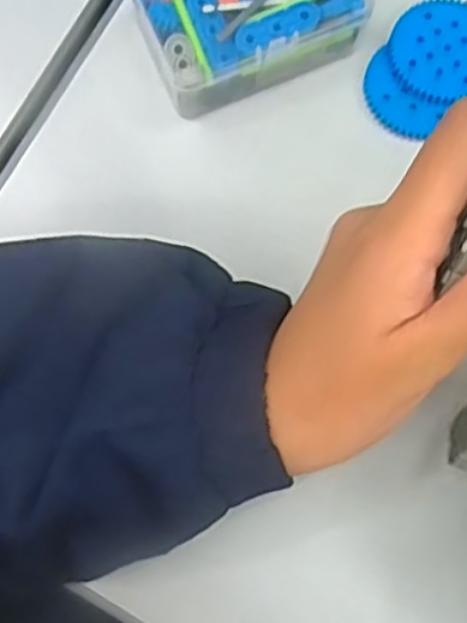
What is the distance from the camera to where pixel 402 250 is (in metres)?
0.217

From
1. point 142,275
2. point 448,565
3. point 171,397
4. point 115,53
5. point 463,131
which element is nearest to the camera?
point 463,131

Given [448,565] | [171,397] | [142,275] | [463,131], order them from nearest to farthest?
1. [463,131]
2. [171,397]
3. [142,275]
4. [448,565]

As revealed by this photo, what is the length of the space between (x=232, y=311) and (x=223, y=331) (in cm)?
1.0

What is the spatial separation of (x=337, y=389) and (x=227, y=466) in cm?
4.7

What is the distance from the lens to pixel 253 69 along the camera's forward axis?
33.2 cm

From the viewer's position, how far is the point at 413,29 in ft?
1.174

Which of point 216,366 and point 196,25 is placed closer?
point 216,366

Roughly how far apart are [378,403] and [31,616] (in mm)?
254

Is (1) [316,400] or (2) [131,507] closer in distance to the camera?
(1) [316,400]

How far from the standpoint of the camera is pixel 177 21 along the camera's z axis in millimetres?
332

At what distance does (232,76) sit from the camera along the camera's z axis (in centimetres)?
33.4

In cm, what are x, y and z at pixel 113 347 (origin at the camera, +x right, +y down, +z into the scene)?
(-4.2, 1.3, 26.1)

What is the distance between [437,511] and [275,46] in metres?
0.209

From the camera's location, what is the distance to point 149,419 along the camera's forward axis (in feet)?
0.791

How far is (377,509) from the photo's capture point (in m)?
0.319

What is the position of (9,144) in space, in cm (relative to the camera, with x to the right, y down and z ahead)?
(-10.5, -7.7, 34.9)

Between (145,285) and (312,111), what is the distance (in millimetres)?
136

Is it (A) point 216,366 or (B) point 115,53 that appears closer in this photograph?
(A) point 216,366

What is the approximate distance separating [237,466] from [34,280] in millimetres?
106

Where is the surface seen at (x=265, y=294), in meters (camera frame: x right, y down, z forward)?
(0.012, -0.006, 0.274)

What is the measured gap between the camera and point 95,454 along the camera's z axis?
243mm

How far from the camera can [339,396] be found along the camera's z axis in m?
0.226
